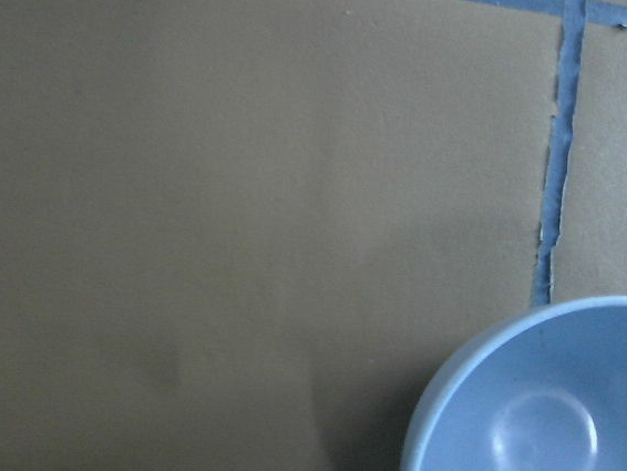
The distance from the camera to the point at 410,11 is 20.6cm.
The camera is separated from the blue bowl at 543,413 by 19.8cm.
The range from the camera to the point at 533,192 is 20.9cm.
